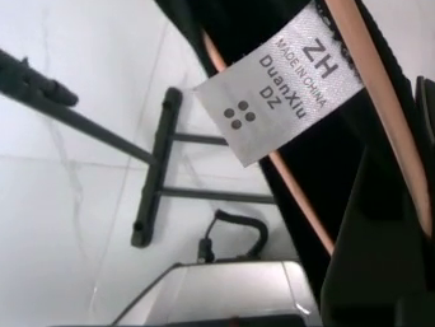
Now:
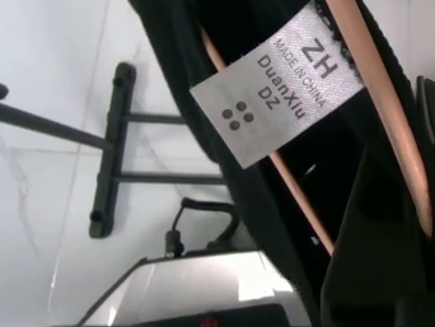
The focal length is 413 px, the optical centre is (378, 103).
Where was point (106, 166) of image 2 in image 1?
[150, 180]
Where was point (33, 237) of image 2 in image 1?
[83, 243]
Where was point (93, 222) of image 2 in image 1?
[135, 231]
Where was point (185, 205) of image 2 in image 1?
[217, 217]
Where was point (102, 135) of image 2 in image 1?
[150, 151]
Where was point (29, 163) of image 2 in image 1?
[85, 175]
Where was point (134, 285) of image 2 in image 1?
[166, 288]
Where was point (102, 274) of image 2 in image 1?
[139, 282]
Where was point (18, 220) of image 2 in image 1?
[71, 227]
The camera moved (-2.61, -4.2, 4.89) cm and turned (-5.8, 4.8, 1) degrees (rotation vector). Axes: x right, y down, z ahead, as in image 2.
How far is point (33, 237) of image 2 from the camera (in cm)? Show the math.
Same point in image 1: (83, 243)
Lens distortion: too large to triangulate
Estimated depth ≈ 86.6 cm
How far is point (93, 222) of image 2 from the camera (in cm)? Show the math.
Same point in image 1: (135, 231)
Lens distortion: too large to triangulate
Estimated depth ≈ 87.4 cm
